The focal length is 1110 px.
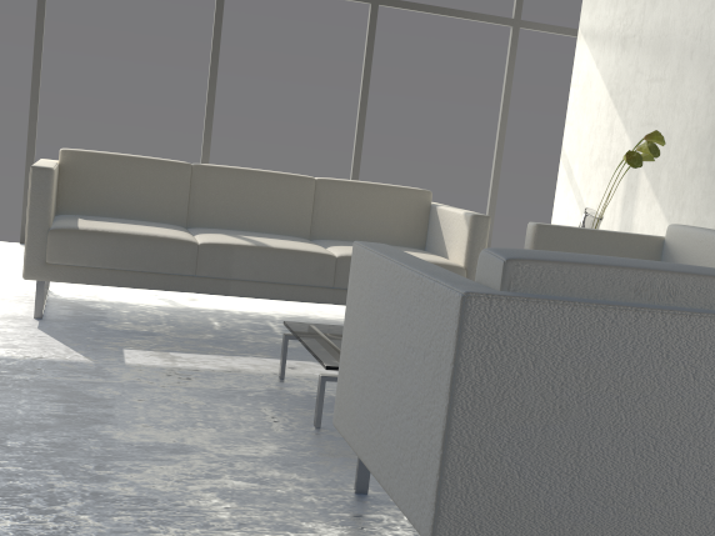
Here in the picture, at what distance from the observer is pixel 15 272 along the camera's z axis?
5551 mm

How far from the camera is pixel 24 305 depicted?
4.65m

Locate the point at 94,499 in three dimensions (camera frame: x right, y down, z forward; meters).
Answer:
(-0.56, 0.49, 2.36)

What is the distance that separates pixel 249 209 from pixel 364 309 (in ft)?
9.12

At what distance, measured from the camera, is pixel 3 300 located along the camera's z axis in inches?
186

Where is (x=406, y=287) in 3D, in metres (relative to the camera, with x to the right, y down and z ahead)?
(0.09, 0.04, 2.09)

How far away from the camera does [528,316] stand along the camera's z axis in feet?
5.92

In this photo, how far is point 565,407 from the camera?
1842mm

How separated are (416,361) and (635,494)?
447mm

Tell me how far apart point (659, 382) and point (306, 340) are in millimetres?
1752

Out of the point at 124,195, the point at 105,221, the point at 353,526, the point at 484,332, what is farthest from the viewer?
the point at 124,195

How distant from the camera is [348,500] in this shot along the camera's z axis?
8.34 ft

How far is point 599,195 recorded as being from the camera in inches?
231

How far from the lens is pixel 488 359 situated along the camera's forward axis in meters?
1.80

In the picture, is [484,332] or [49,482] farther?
[49,482]

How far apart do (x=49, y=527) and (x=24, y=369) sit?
141cm

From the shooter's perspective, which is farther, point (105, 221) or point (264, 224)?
point (264, 224)

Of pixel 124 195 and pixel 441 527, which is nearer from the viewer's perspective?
pixel 441 527

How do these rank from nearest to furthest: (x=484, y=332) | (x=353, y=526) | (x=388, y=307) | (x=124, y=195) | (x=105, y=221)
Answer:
(x=484, y=332)
(x=388, y=307)
(x=353, y=526)
(x=105, y=221)
(x=124, y=195)

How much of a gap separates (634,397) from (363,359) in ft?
2.20

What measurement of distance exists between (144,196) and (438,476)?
3.41 metres

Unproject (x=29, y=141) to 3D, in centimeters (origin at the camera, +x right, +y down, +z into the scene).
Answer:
(-195, -75, 671)

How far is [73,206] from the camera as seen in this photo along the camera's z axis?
4921 mm
